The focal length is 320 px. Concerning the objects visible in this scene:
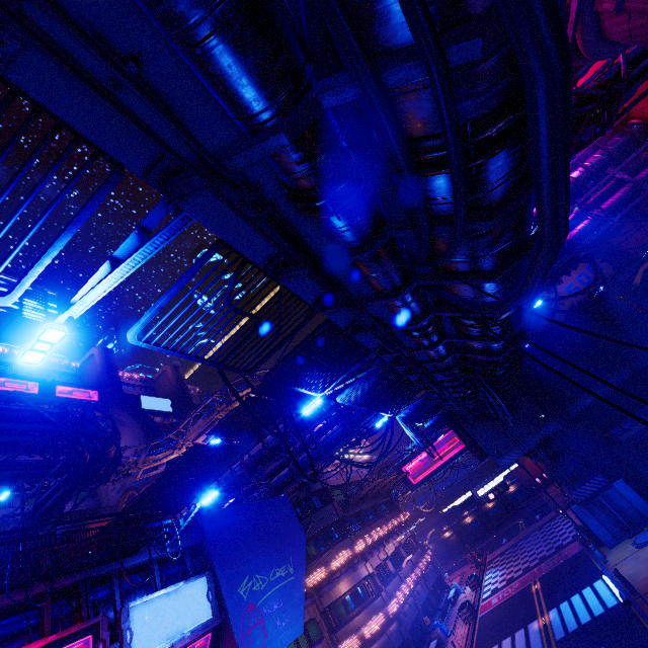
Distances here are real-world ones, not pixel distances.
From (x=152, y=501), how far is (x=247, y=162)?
94.8 ft

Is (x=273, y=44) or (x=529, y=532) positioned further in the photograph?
(x=529, y=532)

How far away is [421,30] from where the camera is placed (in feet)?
5.72

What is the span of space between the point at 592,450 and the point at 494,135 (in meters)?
32.9

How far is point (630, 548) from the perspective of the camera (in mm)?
20859

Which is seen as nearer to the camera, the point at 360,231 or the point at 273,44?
the point at 273,44

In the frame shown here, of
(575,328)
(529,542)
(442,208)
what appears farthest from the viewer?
(529,542)

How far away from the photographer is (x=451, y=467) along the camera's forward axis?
155 feet

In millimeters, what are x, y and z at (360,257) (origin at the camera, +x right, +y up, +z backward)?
(500, 898, -4387)

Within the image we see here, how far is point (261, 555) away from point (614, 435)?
27233 millimetres

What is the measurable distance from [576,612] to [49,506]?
3515cm

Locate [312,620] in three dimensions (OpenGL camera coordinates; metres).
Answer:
(-0.94, -23.92, -26.17)

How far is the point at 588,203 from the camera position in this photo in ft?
66.8

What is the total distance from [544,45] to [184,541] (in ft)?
56.8

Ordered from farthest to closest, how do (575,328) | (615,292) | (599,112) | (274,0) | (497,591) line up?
1. (497,591)
2. (615,292)
3. (599,112)
4. (575,328)
5. (274,0)

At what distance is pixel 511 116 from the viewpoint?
2738 millimetres

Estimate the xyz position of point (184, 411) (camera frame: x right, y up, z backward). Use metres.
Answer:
(-27.38, -17.22, -63.72)

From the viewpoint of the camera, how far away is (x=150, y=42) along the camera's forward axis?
2701mm

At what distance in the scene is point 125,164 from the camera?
10.3 feet

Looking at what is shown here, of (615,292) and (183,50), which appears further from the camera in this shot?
(615,292)

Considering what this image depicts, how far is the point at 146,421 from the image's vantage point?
154 ft

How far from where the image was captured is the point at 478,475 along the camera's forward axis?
208ft

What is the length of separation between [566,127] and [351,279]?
526cm
